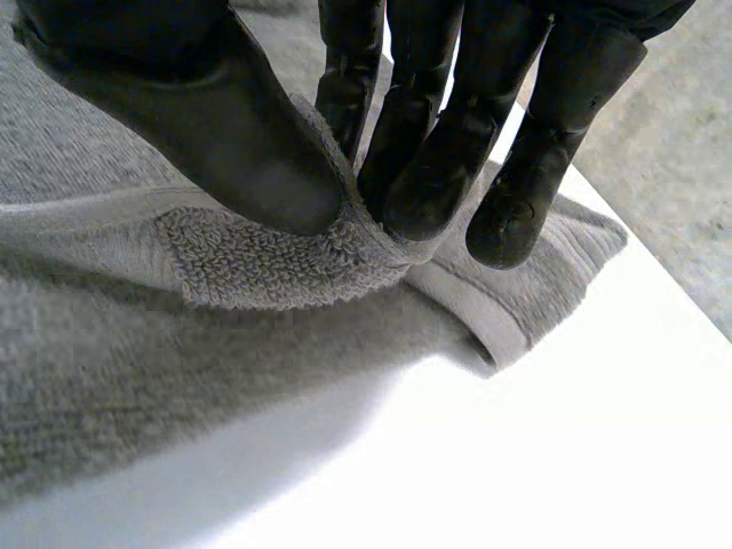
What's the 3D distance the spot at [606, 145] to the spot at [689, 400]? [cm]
39.6
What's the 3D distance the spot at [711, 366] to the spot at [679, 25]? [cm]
42.2
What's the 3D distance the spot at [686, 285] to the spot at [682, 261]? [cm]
3.2
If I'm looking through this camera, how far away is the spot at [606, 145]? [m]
0.633
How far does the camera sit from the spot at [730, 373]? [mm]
468
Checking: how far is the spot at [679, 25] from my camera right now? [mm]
562
